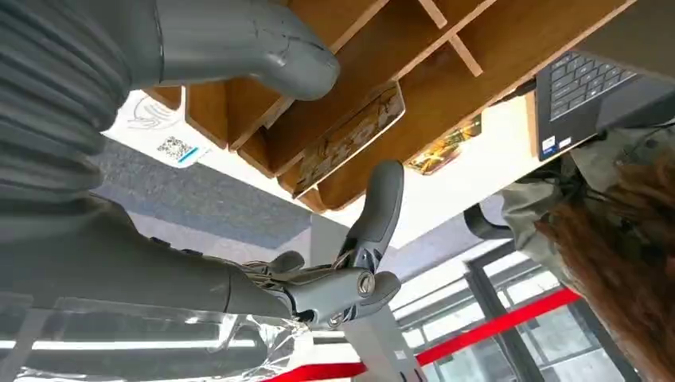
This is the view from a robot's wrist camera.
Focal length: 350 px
The depth of the card near [348, 141] is 14 cm.
The spot at pixel [578, 227] has a depth from the camera of 63 cm.
In this image, the depth of the spot at pixel [415, 77] is roughly 17 cm.
The photo places the spot at pixel [208, 195] at a depth of 153 cm.
The Euclidean distance from the spot at pixel [446, 173] to the card near [348, 141] measures 36 cm.
From the spot at pixel [464, 31] to the spot at pixel [208, 195] it is 151 cm.
